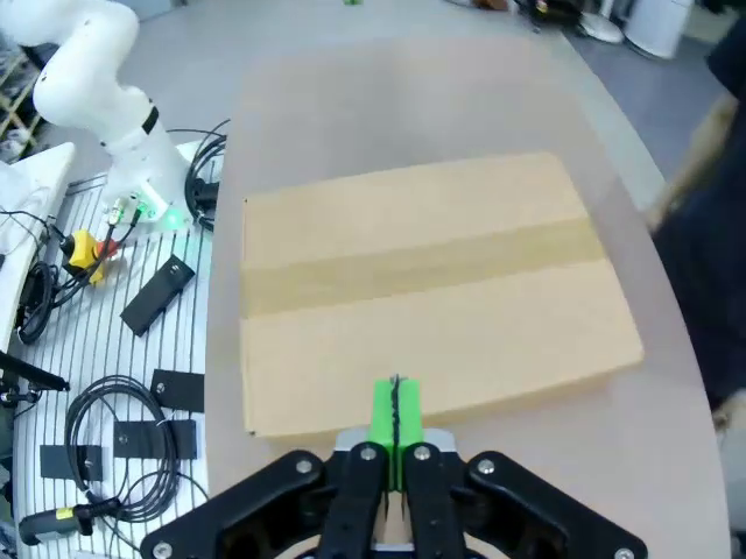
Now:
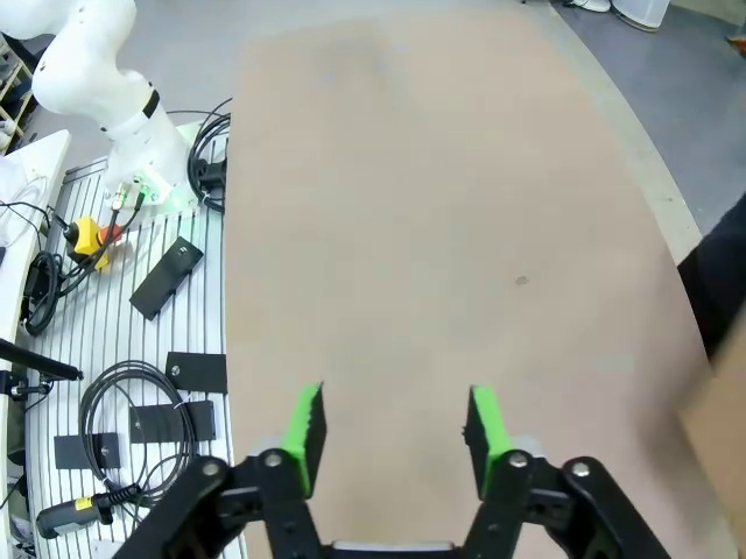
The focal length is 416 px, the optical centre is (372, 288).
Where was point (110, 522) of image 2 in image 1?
[90, 533]
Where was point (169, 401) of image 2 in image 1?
[153, 418]
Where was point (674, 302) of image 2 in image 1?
[673, 334]
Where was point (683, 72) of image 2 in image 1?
[692, 102]
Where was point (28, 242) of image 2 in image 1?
[27, 251]
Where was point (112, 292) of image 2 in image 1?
[104, 307]
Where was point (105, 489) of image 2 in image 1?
[86, 501]
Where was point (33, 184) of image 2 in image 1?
[35, 194]
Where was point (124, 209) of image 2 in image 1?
[120, 224]
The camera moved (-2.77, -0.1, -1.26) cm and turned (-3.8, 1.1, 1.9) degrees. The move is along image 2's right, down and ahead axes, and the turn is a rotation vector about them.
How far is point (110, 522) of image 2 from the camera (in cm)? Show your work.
In image 1: (90, 533)
Lens distortion: too large to triangulate
Estimated depth ≈ 48.0 cm
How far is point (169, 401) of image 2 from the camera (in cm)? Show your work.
In image 1: (153, 418)
Lens distortion: too large to triangulate
Estimated depth ≈ 58.0 cm
